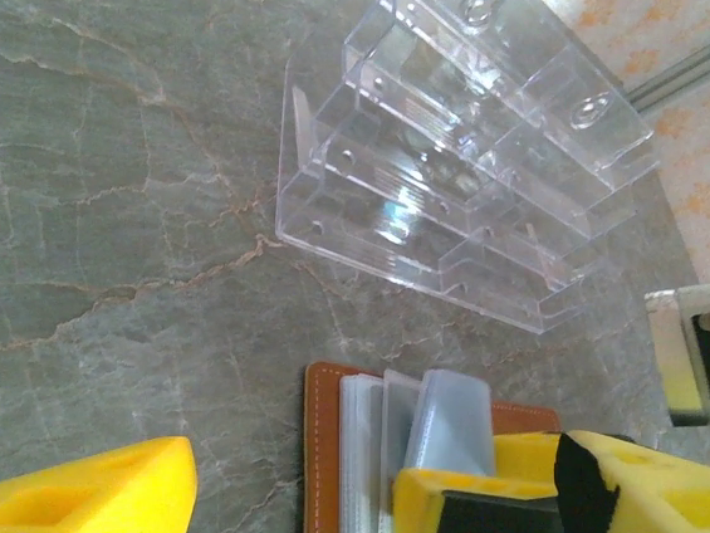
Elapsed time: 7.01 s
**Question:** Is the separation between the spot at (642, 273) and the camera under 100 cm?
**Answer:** yes

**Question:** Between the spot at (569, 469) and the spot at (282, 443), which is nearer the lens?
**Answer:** the spot at (569, 469)

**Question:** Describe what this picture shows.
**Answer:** A clear plastic tiered organizer and an open brown holder with clear sleeves lie on a grey marbled surface, with yellow gripper parts at the bottom edge.

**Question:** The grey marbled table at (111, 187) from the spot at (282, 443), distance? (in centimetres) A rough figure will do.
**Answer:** roughly 10 cm

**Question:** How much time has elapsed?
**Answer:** 7.01 s

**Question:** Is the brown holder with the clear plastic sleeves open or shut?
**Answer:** It is open, with its clear sleeves showing.

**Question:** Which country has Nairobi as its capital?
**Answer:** Kenya

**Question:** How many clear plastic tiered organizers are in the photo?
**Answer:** There is one clear plastic tiered organizer.

